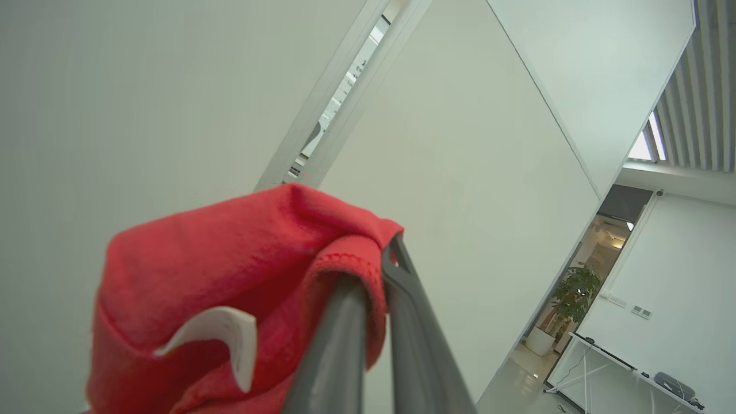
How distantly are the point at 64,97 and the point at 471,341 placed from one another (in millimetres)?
1061

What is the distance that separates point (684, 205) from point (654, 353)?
1548mm

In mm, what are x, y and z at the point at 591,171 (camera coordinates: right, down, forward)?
(766, -119, 946)

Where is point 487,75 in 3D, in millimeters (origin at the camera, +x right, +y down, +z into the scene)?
(251, -276, 586)

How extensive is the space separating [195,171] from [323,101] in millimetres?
215

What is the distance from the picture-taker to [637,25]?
81.5cm

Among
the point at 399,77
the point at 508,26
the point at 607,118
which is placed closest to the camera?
the point at 399,77

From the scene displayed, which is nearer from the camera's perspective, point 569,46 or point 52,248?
point 52,248

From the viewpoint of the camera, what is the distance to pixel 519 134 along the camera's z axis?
27.70 inches

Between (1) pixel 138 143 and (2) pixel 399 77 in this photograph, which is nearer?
(1) pixel 138 143

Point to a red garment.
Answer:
(229, 269)

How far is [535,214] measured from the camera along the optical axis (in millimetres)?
855

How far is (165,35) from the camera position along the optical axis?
0.33 meters

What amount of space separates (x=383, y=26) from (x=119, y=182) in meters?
0.46

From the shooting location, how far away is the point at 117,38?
0.30 metres

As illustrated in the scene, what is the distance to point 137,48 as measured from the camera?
1.041 ft

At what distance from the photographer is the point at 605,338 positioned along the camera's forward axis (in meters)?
2.87

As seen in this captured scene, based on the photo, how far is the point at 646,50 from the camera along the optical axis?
868 mm
